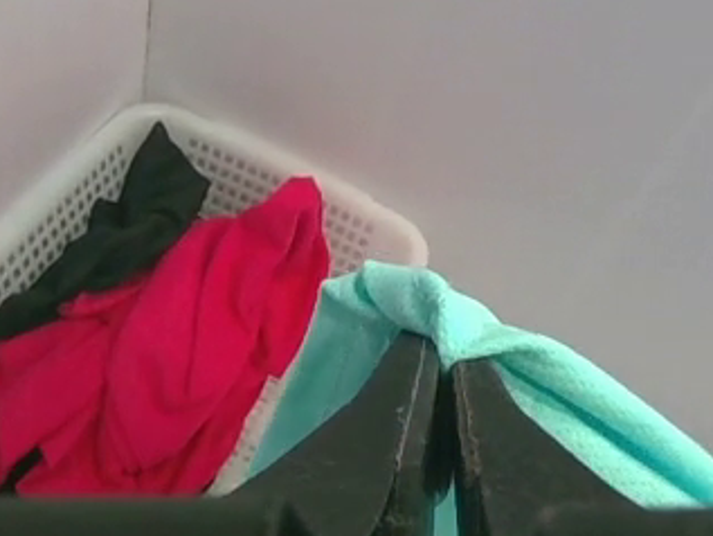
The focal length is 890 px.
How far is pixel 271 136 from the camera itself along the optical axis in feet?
2.286

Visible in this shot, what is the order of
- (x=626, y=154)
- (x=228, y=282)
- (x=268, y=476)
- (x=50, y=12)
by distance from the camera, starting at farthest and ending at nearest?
(x=228, y=282), (x=626, y=154), (x=50, y=12), (x=268, y=476)

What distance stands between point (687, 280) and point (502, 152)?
167mm

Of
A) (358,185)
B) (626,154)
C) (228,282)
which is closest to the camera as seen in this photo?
(626,154)

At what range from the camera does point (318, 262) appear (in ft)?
2.234

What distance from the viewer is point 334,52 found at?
61.7 cm

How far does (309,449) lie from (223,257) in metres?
0.561

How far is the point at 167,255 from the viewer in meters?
0.653

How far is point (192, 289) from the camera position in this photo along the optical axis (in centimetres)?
63.7

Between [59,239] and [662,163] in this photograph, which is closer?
[662,163]

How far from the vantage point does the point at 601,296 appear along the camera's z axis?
673mm

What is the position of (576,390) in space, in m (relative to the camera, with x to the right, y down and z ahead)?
(0.032, 0.018, 0.127)

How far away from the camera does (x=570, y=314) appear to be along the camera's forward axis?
0.698m

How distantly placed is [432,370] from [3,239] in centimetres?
53.1

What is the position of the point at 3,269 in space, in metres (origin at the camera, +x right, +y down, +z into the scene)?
(-0.230, 0.000, 0.604)

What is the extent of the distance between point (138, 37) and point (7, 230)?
171 millimetres

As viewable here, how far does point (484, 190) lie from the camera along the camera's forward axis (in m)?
0.647

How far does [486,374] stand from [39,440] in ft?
1.658

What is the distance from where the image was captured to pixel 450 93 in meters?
0.600

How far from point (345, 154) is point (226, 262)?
123 mm

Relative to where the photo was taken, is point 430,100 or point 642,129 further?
point 430,100

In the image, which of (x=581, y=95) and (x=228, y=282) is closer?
(x=581, y=95)

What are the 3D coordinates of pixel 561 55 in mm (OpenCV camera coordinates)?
(130, -134, 545)
